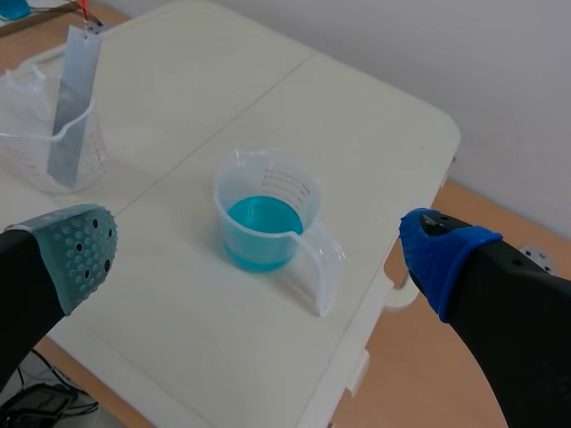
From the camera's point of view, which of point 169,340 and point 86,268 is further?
point 169,340

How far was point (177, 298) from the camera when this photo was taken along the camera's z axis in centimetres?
31.4

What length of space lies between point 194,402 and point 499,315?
0.850 ft

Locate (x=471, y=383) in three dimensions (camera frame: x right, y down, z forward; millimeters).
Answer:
(275, 262, 525)

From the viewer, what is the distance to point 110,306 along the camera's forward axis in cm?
30.0

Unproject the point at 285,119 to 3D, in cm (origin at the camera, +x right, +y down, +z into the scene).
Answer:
(-0.7, -12.7, 47.8)

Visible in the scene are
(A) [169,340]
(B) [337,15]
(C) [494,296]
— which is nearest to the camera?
(C) [494,296]

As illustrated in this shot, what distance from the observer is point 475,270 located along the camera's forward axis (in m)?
0.08

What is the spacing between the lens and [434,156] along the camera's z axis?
47.8cm

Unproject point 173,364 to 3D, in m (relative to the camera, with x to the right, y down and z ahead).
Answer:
(-0.095, 0.124, 0.282)

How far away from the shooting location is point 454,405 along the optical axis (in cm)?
50.5

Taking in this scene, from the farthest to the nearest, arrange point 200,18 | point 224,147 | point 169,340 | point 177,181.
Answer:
point 200,18 → point 224,147 → point 177,181 → point 169,340

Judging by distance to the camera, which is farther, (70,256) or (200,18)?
(200,18)

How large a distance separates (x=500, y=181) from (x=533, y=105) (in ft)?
0.57

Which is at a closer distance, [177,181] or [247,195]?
[247,195]

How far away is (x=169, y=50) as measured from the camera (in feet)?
1.73

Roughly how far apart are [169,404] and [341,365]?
14.2 cm

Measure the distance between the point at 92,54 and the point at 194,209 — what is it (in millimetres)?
168

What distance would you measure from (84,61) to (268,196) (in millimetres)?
206

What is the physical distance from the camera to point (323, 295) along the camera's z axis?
31.5 cm

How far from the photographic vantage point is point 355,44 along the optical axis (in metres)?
0.68

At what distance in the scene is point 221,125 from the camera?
45.1cm

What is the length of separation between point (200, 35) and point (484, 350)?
610 mm
